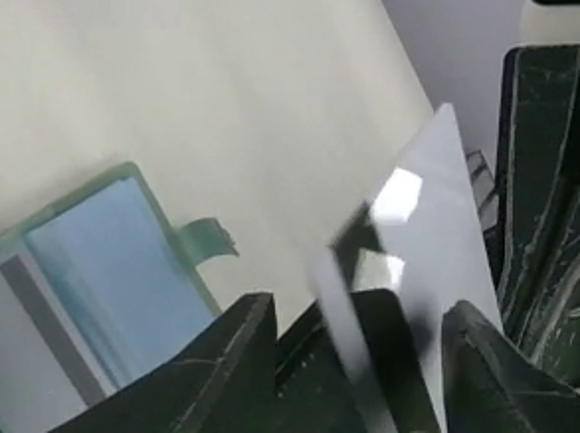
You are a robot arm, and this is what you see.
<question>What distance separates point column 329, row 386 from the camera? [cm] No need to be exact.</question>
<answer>~45 cm</answer>
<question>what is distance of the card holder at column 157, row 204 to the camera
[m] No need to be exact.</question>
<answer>~0.39 m</answer>
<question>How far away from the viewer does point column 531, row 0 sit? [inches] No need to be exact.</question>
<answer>~10 in</answer>
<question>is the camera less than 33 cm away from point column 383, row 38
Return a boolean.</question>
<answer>false</answer>
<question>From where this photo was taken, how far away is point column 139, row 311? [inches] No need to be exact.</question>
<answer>~14 in</answer>
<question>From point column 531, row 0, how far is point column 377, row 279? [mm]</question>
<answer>~169 mm</answer>
